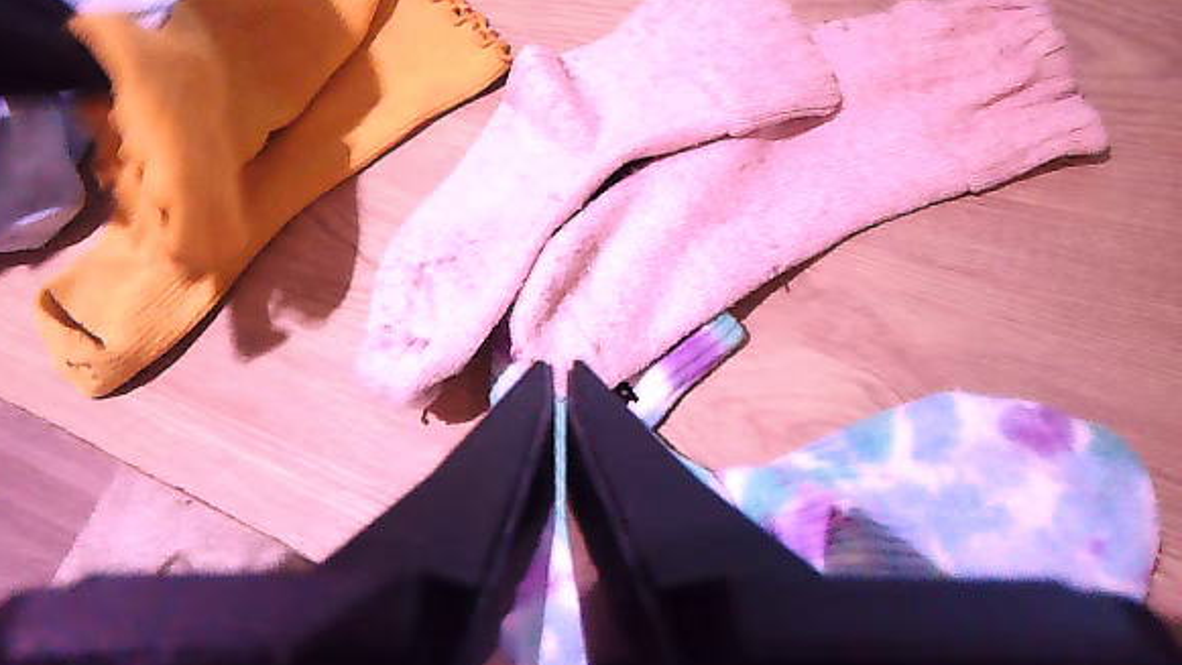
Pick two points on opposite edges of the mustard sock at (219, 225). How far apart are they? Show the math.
True size ≈ 22.2 cm
Endpoints: (60, 369), (465, 4)
Size in pixels = √((465 − 60)² + (369 − 4)²) = 545 px
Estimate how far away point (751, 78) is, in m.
0.341
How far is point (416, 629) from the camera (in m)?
0.054
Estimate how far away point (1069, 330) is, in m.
0.307
